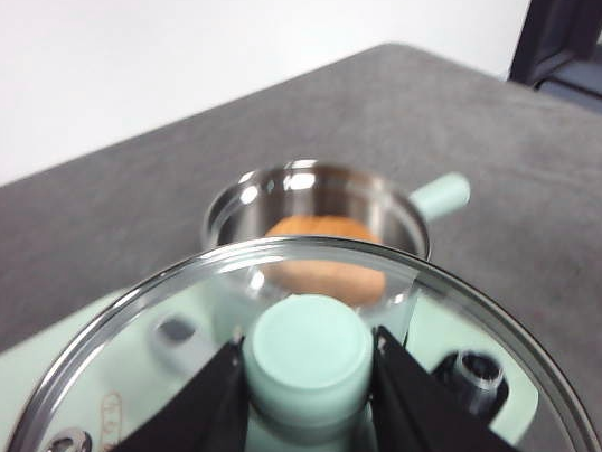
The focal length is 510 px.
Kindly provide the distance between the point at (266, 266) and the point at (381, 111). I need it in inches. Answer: 25 in
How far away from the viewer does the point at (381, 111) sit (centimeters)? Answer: 79 cm
